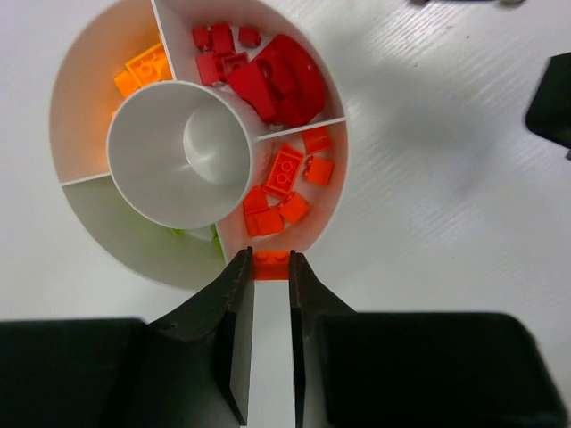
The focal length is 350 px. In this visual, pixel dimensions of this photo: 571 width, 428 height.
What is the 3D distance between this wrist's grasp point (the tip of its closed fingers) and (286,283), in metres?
0.141

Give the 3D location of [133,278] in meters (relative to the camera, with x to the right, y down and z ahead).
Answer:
(-0.130, 0.054, 0.291)

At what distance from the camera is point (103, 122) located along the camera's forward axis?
0.209 metres

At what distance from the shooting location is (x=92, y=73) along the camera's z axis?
7.12 inches

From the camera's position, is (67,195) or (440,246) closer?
(67,195)

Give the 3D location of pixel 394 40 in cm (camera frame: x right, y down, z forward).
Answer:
(7.2, -11.7, 23.4)

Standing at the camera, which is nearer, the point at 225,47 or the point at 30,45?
the point at 225,47

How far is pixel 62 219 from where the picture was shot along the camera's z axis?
0.916 ft

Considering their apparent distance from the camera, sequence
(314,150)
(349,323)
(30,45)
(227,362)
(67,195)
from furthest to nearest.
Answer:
(30,45)
(314,150)
(67,195)
(227,362)
(349,323)

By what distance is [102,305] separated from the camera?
0.299 m

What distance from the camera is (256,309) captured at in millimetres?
293

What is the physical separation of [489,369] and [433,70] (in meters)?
0.250

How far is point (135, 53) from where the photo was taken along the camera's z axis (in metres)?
0.198

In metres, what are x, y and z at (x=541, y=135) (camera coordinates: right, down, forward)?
(0.075, -0.024, 0.103)

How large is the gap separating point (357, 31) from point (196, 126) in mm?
125

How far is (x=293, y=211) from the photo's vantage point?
0.225 meters

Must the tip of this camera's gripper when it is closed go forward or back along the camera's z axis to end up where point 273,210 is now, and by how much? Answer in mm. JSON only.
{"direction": "forward", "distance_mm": 76}

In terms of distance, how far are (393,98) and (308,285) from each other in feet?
0.620

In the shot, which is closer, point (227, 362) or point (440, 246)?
point (227, 362)

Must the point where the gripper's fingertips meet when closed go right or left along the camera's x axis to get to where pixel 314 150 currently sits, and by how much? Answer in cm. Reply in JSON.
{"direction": "right", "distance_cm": 2.3}

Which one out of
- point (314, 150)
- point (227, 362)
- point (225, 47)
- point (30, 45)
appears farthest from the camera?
point (30, 45)

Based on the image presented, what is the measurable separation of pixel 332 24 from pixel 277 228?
14.2cm

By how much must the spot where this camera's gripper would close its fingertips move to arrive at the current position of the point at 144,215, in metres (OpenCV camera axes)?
(-0.056, -0.018, 0.002)

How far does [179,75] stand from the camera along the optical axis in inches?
6.48

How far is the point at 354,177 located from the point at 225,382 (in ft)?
0.685

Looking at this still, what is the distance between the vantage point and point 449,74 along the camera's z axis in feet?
0.783

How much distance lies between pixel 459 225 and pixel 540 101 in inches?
7.27
